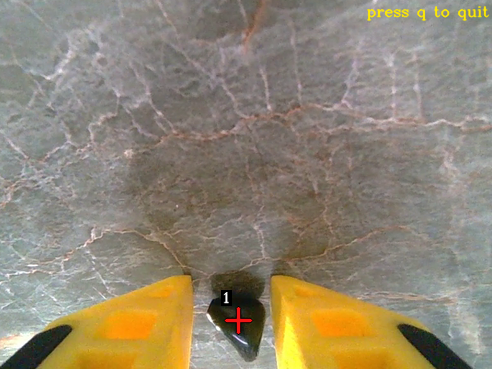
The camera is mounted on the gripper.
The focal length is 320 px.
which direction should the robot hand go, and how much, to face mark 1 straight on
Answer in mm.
The gripper is lined up with mark 1 once it moves 1 mm right and 4 mm down.
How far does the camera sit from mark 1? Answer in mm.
From the viewpoint of this photo, mark 1 is 89 mm away.
